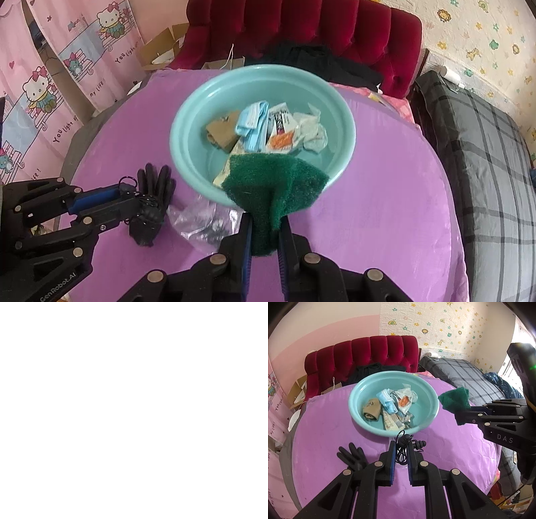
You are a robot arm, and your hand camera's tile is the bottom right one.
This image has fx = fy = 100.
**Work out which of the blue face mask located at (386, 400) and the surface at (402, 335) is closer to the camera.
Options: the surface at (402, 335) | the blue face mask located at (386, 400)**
the blue face mask located at (386, 400)

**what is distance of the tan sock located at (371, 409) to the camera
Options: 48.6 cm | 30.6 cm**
30.6 cm

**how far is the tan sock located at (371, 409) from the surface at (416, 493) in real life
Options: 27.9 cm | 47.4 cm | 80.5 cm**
27.9 cm

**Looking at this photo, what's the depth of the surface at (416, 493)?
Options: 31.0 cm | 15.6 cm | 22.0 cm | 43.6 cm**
22.0 cm

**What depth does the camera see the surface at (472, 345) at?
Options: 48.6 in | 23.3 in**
48.6 in

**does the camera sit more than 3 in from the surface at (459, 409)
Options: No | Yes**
Yes

